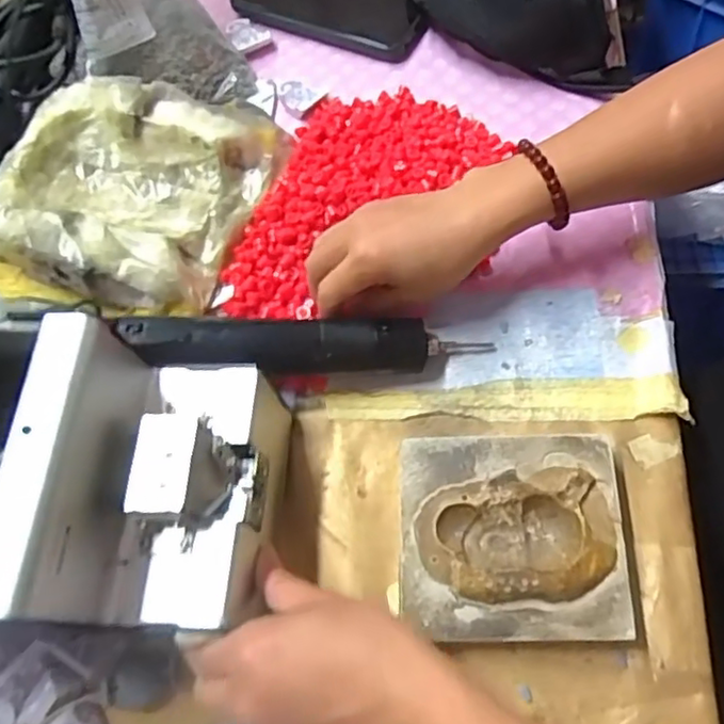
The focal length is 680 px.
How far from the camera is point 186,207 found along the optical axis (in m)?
0.475

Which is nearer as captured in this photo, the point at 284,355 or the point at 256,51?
the point at 284,355

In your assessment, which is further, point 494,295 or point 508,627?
point 494,295

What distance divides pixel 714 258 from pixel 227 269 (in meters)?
0.664

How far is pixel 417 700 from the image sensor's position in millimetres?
274

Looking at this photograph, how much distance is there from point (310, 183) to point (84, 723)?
0.345 m

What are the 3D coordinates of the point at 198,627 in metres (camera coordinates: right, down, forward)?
(-0.071, 0.117, 0.315)

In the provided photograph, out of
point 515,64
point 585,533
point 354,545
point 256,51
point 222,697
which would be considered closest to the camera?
point 222,697

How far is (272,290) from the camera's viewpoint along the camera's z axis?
0.456 metres

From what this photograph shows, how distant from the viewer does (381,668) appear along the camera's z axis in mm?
285

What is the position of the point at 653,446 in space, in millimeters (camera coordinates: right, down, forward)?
(170, 49, 385)

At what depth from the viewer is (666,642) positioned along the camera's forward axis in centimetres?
34.6

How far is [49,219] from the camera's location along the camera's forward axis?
0.439m

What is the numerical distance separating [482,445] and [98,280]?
0.260 meters

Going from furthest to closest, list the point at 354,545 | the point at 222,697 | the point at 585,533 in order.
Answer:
the point at 354,545, the point at 585,533, the point at 222,697

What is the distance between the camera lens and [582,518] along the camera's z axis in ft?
1.142

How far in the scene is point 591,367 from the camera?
407 mm

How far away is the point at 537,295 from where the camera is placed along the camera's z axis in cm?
42.9

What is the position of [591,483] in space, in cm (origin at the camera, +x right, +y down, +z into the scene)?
(12.3, 6.5, 35.8)

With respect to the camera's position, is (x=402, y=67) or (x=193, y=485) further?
(x=402, y=67)

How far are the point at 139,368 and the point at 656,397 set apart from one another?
29.1 centimetres

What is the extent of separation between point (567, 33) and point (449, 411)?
0.947 ft

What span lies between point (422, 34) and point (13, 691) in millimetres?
524
